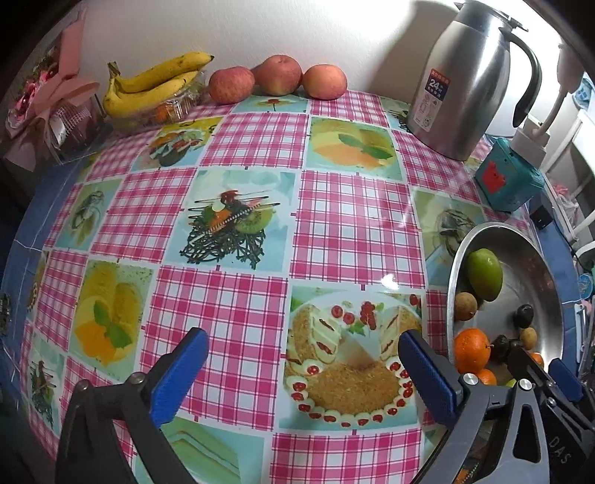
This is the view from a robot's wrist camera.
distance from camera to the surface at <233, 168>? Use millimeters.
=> 236 millimeters
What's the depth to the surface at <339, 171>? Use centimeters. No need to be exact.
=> 24 centimeters
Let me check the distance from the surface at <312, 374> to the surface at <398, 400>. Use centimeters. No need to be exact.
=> 8 centimeters
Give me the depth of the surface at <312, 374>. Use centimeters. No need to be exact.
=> 16 centimeters
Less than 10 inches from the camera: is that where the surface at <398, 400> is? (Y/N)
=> Y
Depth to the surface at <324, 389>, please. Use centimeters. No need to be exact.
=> 15 centimeters
